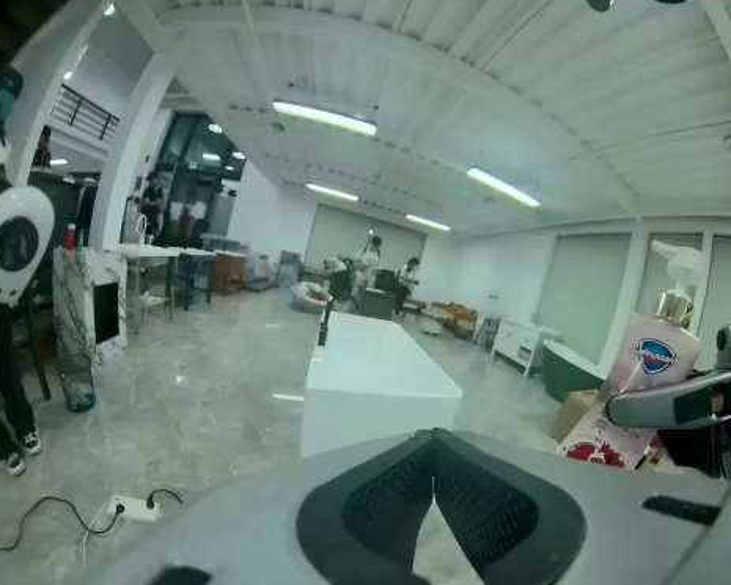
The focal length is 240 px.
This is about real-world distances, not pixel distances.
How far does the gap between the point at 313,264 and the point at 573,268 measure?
6.27m

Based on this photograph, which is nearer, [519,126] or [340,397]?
[340,397]

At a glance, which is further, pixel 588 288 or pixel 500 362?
pixel 500 362

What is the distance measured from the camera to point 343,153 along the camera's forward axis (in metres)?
4.03

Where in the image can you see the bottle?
(653,368)

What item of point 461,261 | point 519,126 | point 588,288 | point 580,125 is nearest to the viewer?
point 580,125

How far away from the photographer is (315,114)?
2.42m

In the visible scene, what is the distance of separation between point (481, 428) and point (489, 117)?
9.956 ft

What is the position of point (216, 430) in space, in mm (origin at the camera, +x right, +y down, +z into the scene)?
(-907, 763, 1208)

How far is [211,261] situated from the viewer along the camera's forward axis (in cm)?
364.0

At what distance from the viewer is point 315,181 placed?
6.07 m

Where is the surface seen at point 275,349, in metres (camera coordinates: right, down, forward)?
(-0.974, 0.597, 2.528)

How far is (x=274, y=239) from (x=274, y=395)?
5958mm

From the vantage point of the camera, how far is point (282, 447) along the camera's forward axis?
1.20m

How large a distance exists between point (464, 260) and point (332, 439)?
6.51 meters

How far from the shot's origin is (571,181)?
7.376ft

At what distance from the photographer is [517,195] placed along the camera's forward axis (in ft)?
9.15

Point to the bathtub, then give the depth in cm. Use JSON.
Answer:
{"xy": [565, 373], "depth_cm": 217.1}

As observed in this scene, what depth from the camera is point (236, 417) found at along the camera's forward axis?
4.487ft
